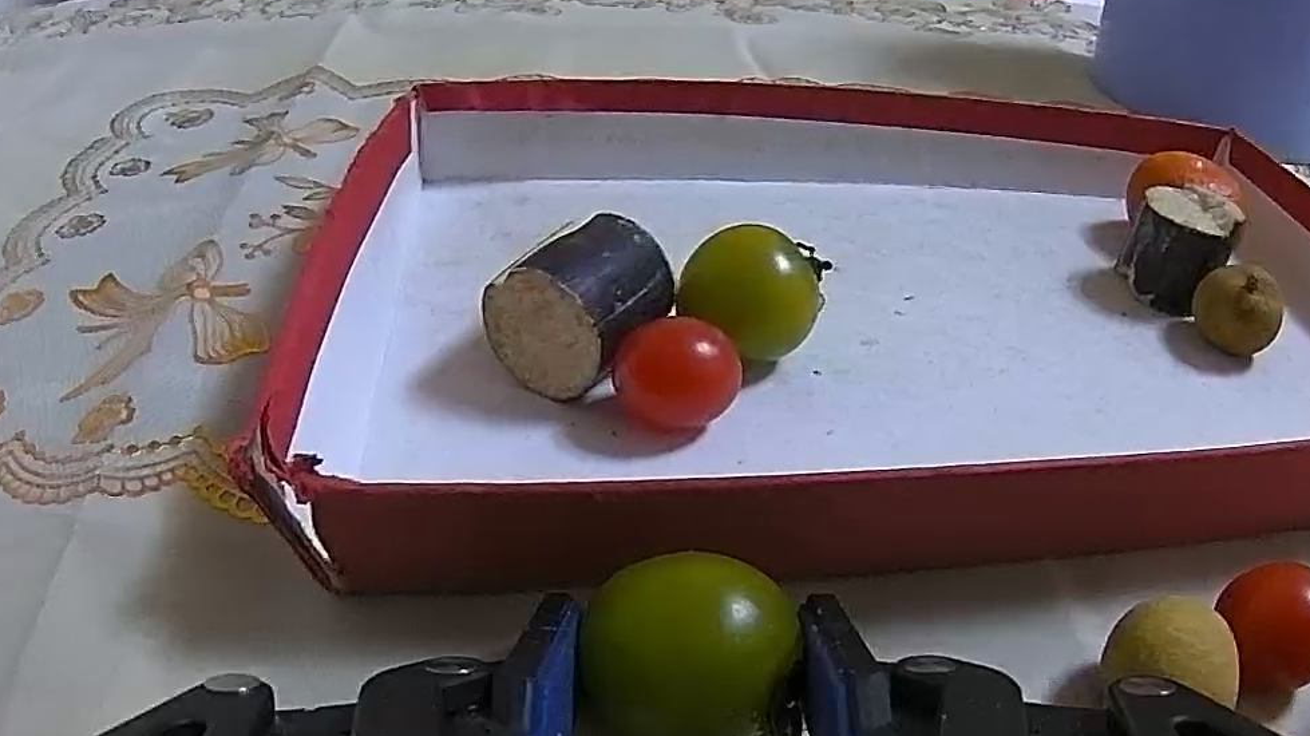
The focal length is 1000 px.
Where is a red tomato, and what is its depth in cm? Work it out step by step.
Location: (676, 372)
Edges: (614, 376), (741, 376)
Apparent span = 741 − 614 = 127 px
True span ≈ 2.8 cm
Depth = focal length × true span ÷ apparent span = 1000 × 2.8 ÷ 127 = 22.0 cm
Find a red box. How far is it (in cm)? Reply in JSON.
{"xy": [913, 513], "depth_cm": 17.8}
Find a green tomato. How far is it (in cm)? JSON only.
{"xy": [685, 649], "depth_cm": 13.3}
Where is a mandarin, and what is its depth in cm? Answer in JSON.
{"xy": [1187, 178], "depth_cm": 31.0}
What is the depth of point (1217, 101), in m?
0.45
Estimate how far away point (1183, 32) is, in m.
0.45
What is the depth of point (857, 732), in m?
0.10
